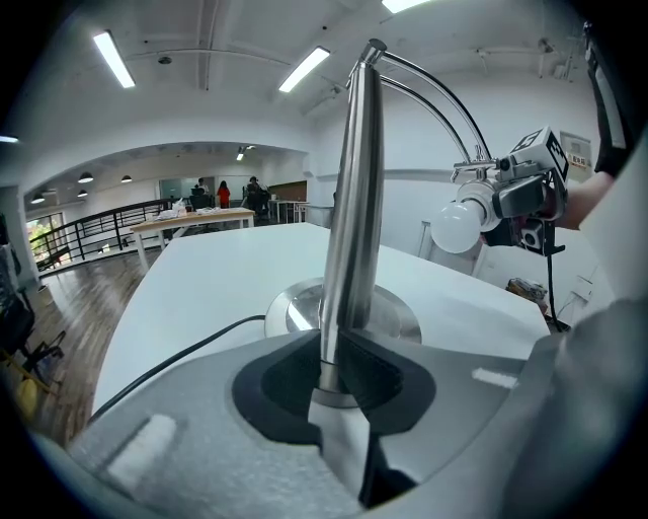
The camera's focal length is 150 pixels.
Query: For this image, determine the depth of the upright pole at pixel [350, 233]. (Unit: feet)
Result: 0.3 feet.
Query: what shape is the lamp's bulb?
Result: The bulb is round, like a globe.
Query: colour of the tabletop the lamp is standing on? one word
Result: White
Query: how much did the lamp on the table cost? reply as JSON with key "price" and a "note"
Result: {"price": null, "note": "can't tell the price from the photo"}
